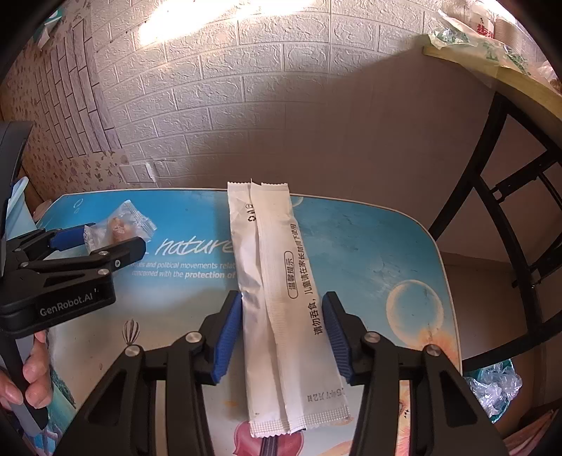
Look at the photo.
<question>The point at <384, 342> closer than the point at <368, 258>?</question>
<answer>Yes.</answer>
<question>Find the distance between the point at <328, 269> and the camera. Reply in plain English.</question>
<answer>Looking through the camera, the point at <328, 269> is about 14.4 cm away.</answer>
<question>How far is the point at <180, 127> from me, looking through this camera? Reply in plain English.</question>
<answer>By my estimate, the point at <180, 127> is 50.5 cm from the camera.</answer>
